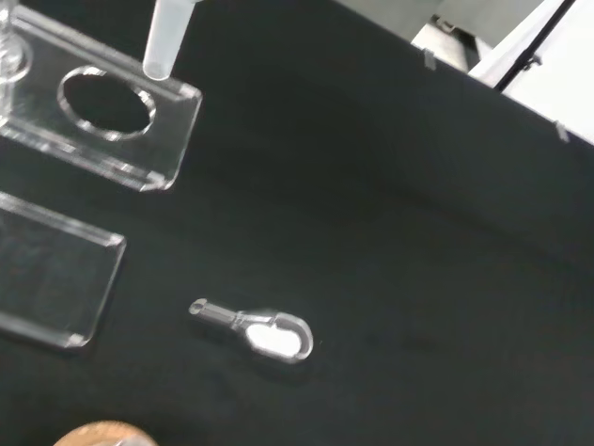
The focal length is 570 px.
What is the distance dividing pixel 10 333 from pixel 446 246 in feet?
1.509

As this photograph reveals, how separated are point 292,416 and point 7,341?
0.702 ft

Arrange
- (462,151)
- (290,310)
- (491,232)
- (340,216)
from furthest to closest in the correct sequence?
1. (462,151)
2. (491,232)
3. (340,216)
4. (290,310)

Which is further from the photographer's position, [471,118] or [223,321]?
[471,118]

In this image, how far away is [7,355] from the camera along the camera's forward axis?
377 millimetres

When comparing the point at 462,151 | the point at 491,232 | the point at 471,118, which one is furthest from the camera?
the point at 471,118

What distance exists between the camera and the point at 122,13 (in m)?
0.606

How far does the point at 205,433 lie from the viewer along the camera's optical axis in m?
0.413

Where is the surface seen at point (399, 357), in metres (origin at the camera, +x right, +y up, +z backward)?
(0.097, -0.126, -0.540)

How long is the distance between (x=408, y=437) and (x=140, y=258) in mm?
273

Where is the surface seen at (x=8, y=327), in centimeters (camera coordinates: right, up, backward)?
(-19.2, -7.0, -38.6)

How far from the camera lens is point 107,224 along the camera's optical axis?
46.4cm

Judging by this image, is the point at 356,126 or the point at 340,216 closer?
the point at 340,216

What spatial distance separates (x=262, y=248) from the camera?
529 mm

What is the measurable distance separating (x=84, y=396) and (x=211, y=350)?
99mm

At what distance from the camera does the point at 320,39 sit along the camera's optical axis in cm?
76.8

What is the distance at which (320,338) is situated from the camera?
1.659 feet

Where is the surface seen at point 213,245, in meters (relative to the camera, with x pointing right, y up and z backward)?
(-0.073, -0.019, -0.504)

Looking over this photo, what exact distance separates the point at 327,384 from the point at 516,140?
0.572 metres

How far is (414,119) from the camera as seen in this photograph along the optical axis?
77.7cm

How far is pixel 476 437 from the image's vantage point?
21.01 inches

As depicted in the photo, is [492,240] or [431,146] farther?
[431,146]

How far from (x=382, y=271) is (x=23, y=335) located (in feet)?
1.112
